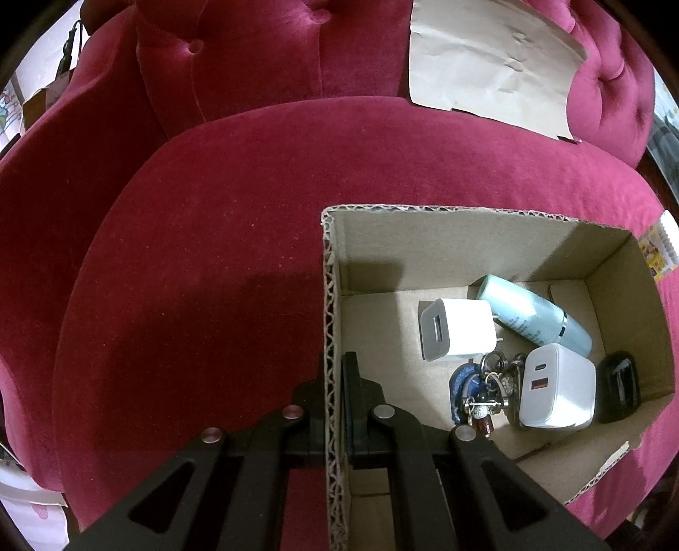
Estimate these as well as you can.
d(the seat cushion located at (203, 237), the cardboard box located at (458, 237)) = 170 millimetres
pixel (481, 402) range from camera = 106 millimetres
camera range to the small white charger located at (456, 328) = 104 millimetres
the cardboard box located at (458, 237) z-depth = 100 millimetres
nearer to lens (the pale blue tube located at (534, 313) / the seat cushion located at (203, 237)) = the pale blue tube
